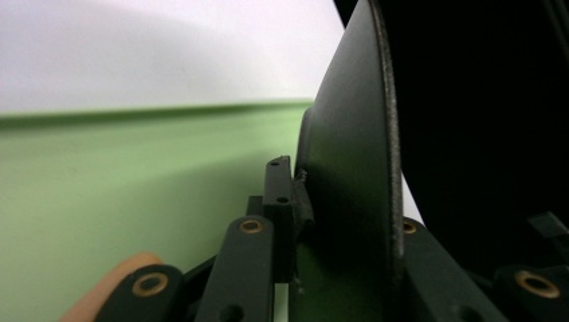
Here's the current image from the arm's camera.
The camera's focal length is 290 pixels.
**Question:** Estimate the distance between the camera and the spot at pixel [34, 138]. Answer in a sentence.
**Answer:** The scene depth at the spot at pixel [34, 138] is 14.4 cm.

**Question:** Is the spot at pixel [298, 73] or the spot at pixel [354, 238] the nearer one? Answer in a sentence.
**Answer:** Of the spot at pixel [298, 73] and the spot at pixel [354, 238], the shallower in depth is the spot at pixel [354, 238].

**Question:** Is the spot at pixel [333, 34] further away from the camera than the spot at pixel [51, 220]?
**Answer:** Yep.

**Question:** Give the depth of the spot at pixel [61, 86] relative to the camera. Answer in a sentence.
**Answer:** Judging by eye, the spot at pixel [61, 86] is 16.4 cm from the camera.

